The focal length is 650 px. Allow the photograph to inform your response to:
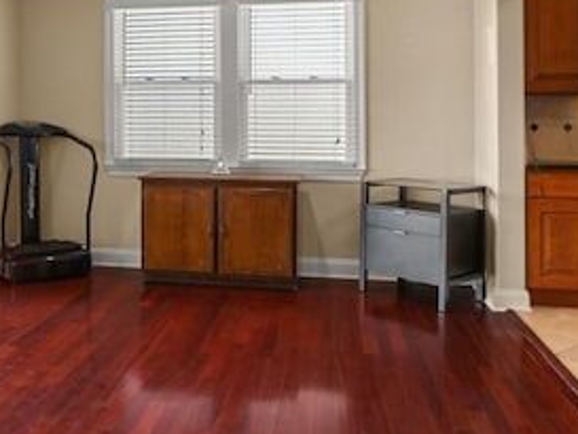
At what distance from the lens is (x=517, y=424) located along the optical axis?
3.18 m

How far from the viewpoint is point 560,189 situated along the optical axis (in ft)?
15.8

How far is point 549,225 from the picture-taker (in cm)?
486

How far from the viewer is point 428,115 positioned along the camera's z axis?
17.9ft

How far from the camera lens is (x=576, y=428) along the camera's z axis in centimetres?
318

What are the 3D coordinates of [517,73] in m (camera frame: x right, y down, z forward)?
(1.54, -1.01, 4.68)

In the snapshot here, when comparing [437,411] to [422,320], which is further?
[422,320]

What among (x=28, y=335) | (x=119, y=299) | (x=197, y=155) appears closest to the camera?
(x=28, y=335)

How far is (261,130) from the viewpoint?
5.55 metres

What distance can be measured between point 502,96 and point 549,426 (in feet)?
7.61

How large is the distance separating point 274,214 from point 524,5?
235cm

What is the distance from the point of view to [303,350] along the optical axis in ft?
12.9

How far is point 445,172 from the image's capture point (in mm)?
5516

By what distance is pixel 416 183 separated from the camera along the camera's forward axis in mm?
5070

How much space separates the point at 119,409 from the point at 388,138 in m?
3.31

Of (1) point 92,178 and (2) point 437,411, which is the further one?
(1) point 92,178

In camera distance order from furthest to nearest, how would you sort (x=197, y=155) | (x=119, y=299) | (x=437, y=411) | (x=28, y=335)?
1. (x=197, y=155)
2. (x=119, y=299)
3. (x=28, y=335)
4. (x=437, y=411)

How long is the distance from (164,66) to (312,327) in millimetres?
2628

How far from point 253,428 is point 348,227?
2.84m

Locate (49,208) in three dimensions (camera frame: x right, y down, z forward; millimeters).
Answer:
(-2215, -71, 5759)

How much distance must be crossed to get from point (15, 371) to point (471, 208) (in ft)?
11.0

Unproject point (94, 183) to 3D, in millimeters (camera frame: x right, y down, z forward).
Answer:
(-1753, -300, 5625)

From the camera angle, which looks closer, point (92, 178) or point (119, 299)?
point (119, 299)
